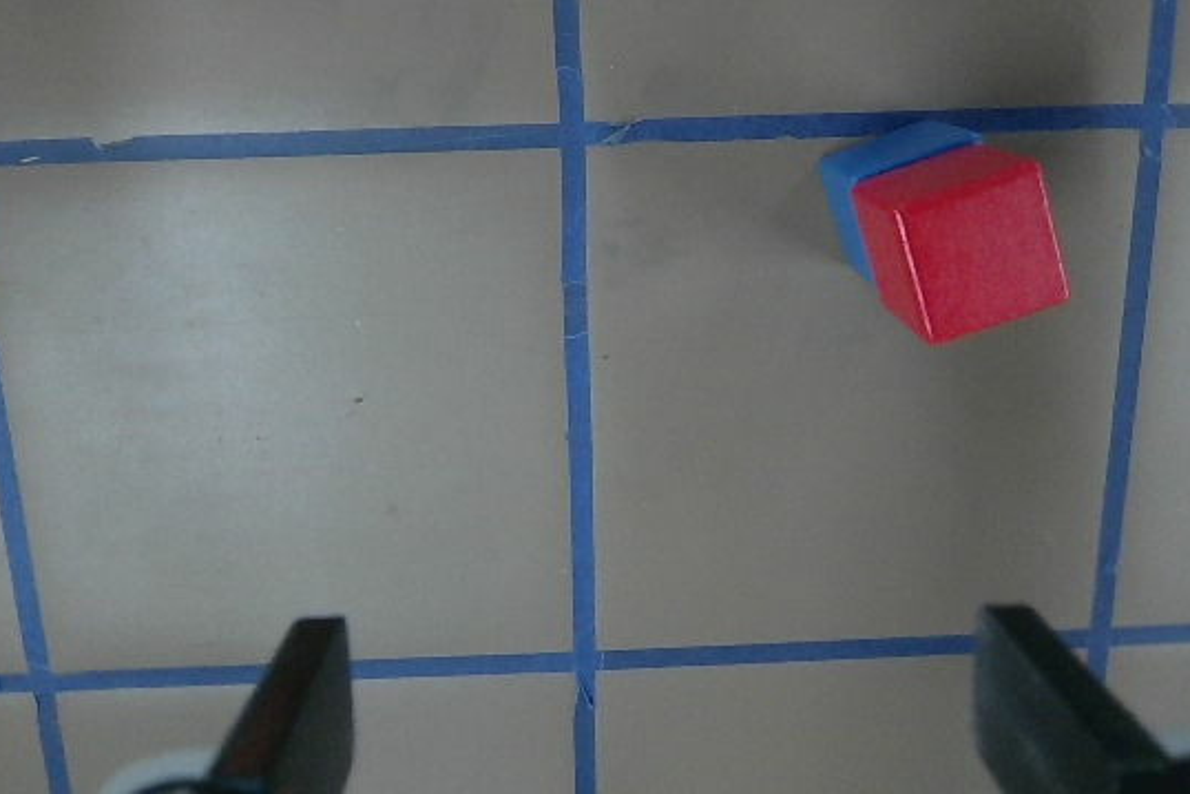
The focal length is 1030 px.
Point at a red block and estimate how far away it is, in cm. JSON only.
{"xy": [961, 239], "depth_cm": 32.8}
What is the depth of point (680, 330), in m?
0.429
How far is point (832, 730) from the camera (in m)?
0.479
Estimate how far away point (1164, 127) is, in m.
0.414
